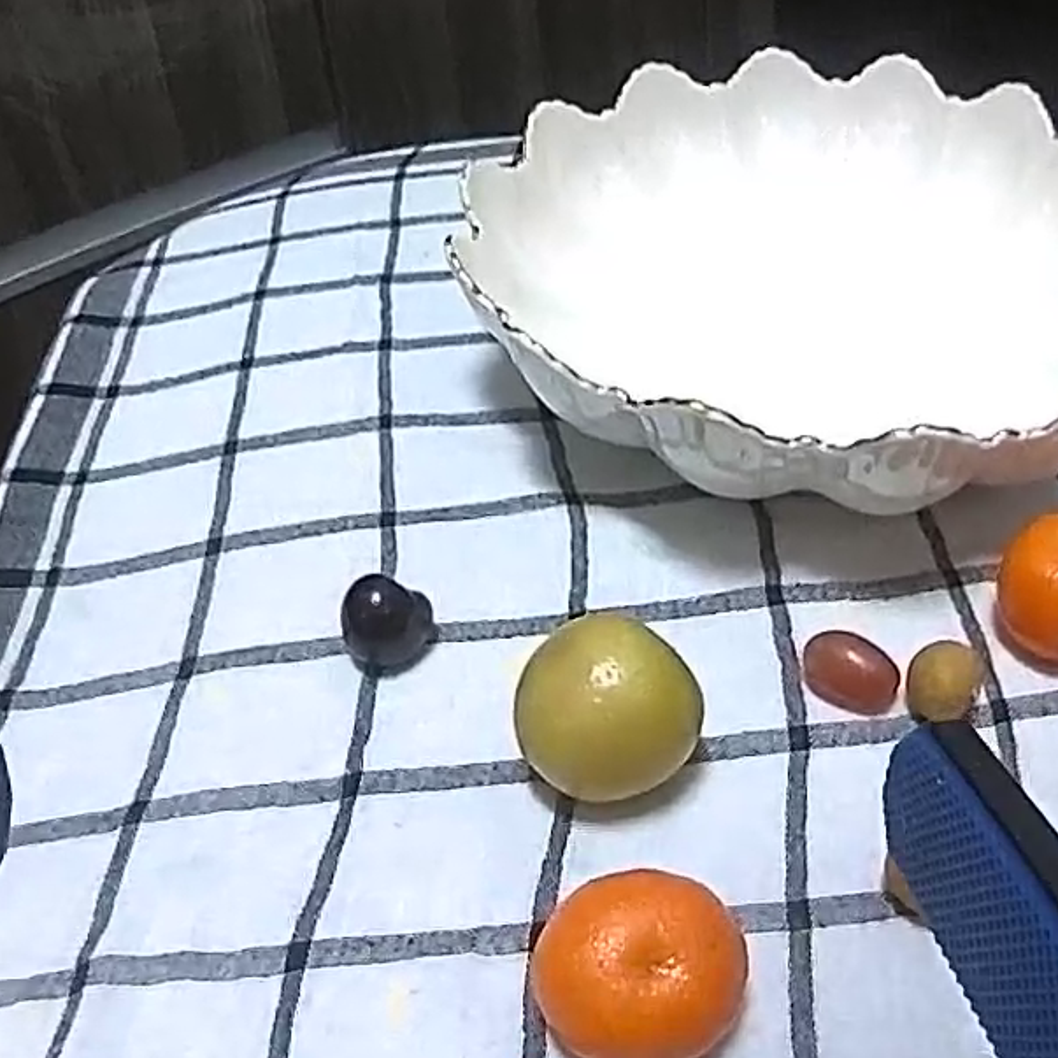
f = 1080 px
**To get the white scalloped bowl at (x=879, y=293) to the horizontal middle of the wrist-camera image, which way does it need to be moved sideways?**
left

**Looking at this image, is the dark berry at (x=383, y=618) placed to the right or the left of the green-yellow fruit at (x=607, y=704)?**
left

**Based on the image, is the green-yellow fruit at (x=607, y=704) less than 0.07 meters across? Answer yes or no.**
Yes

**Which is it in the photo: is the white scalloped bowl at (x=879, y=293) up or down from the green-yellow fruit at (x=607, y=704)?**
up

